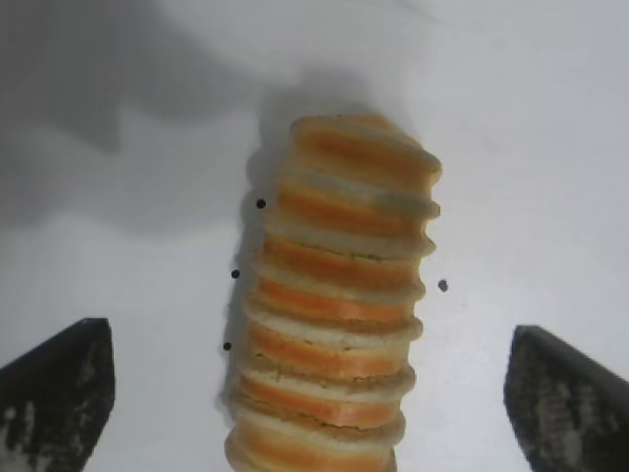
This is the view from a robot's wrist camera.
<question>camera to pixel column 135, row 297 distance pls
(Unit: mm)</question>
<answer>It's 187 mm away.</answer>
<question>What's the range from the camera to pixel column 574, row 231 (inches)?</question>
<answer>That's 7.4 in.</answer>
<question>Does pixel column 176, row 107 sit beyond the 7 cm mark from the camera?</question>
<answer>Yes.</answer>
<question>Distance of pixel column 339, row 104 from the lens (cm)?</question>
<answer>Maybe 18.1 cm.</answer>
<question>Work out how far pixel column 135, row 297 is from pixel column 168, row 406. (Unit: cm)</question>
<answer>Approximately 4.0 cm.</answer>
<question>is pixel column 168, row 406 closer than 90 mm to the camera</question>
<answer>No.</answer>
